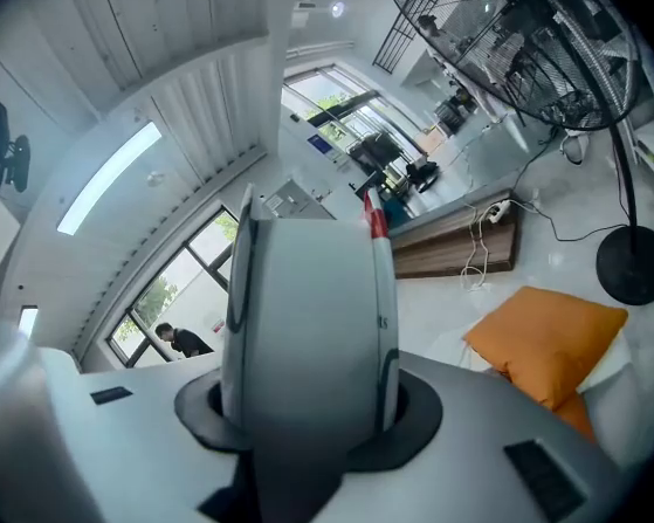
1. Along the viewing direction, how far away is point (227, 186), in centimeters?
255.8 cm from the camera.
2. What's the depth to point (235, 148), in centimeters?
About 230.9 cm from the camera.
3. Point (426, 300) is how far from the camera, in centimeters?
I'd say 139.4 cm.
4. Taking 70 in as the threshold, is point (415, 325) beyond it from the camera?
no
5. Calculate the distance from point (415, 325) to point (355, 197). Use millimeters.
Straight line: 1994 mm.
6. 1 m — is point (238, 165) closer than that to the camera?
no
